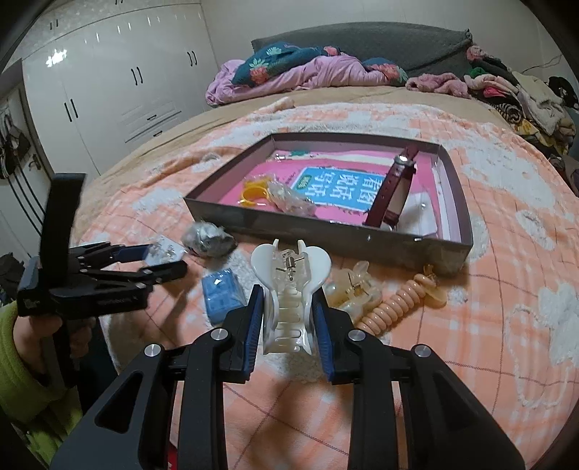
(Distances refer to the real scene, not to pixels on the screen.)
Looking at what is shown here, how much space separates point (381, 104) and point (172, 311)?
0.810 meters

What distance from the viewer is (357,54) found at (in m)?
1.346

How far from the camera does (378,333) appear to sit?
13.9cm

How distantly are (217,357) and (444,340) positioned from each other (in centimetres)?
15.2

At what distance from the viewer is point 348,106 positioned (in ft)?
2.123

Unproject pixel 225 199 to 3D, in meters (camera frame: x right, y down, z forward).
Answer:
(-0.087, -0.054, 0.302)

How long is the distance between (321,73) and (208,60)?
196.6 centimetres

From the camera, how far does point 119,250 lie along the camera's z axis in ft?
0.649

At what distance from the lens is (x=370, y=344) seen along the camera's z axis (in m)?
0.066

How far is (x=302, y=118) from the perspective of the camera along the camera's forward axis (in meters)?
0.577

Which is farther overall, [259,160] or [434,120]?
[434,120]

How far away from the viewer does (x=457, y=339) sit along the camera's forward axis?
114 mm

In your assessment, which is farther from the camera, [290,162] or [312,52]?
[312,52]

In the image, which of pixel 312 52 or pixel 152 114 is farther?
pixel 152 114

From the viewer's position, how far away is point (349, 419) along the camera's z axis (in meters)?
0.101

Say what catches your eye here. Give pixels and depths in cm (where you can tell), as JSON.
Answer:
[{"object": "grey box", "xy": [326, 231], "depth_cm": 17.9}, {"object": "peach spiral hair tie", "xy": [401, 301]}, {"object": "maroon watch", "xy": [393, 191], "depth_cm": 16.7}, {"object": "blue booklet", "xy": [339, 189], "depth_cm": 26.2}]

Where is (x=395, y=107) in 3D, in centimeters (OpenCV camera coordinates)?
(35.4, -42.5, 57.3)

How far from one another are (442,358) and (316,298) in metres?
0.112
